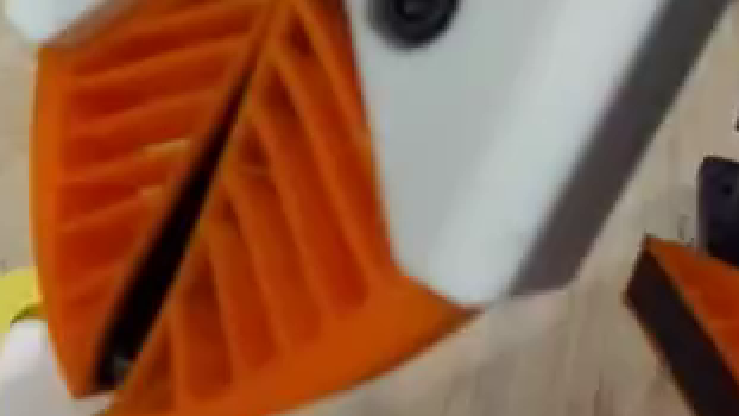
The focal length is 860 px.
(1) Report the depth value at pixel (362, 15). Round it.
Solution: 12 centimetres
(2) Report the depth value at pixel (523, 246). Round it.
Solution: 11 centimetres
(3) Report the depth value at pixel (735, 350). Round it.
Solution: 18 centimetres
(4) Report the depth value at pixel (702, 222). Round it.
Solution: 53 centimetres
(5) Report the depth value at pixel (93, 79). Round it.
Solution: 14 centimetres
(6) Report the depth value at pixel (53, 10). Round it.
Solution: 14 centimetres
